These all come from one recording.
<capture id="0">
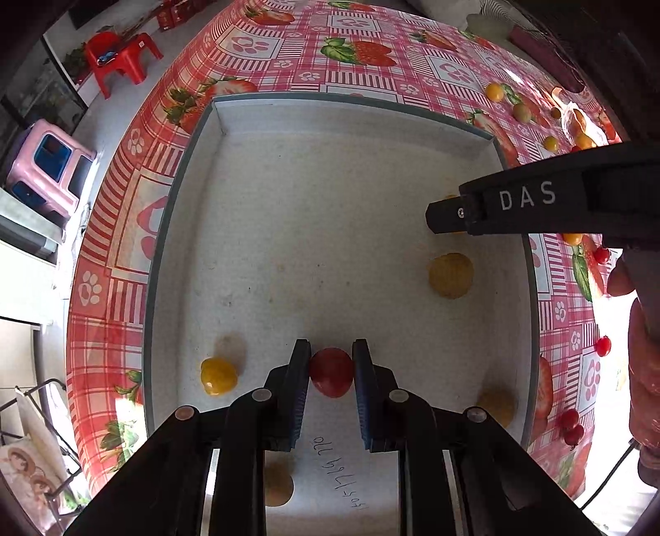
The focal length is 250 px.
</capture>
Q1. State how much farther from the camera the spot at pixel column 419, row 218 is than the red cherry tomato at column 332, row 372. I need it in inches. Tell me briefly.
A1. Something like 1.6 inches.

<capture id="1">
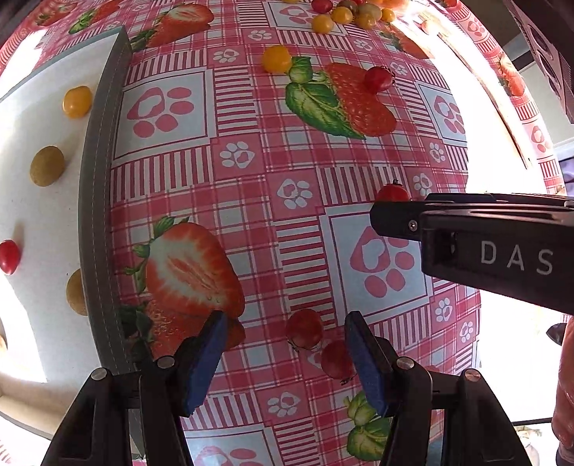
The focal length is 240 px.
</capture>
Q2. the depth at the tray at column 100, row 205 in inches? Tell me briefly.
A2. The camera is 4.0 inches from the tray at column 100, row 205.

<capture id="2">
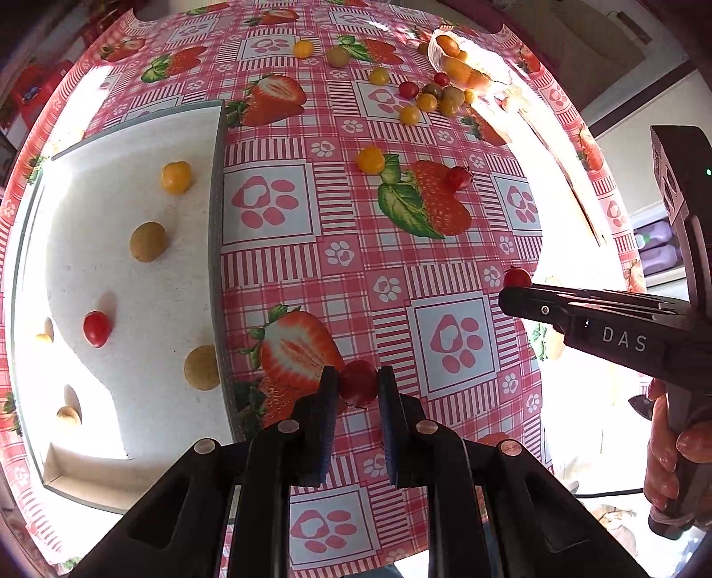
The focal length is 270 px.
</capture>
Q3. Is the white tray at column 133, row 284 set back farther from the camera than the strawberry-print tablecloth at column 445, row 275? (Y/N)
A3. N.

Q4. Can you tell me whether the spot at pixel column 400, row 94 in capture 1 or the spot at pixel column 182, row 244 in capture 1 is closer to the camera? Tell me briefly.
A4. The nearer one is the spot at pixel column 182, row 244 in capture 1.

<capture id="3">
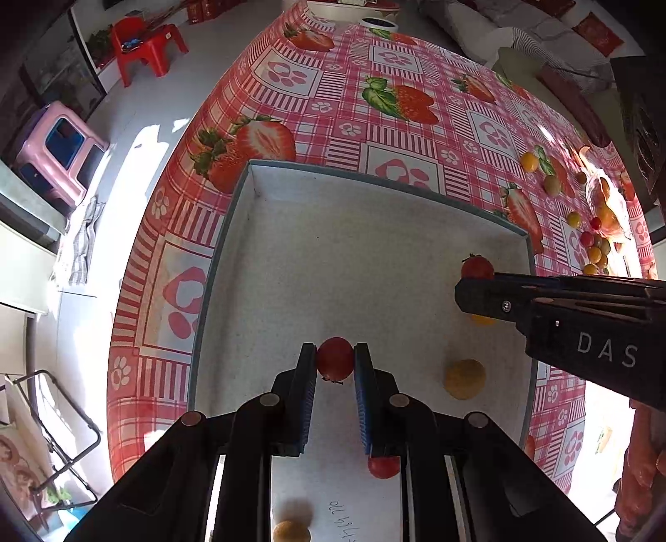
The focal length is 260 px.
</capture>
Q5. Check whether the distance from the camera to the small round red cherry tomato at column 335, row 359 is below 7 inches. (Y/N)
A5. Y.

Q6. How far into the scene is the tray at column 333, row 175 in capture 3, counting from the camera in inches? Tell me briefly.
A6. It's 5.6 inches away.

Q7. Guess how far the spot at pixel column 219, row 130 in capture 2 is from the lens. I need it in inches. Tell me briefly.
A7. Estimated at 5.6 inches.

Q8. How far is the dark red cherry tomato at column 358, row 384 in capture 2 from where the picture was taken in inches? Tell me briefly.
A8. Roughly 4.5 inches.

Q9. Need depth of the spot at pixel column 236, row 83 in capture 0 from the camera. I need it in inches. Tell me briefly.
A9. I'd estimate 6.6 inches.

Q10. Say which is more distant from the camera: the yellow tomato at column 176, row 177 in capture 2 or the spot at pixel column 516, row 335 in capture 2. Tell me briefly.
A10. The spot at pixel column 516, row 335 in capture 2 is further away.

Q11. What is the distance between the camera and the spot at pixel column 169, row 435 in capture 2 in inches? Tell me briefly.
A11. Somewhere near 5.2 inches.

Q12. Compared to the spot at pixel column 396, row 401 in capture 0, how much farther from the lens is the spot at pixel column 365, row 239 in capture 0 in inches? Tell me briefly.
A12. It's 2.8 inches deeper.

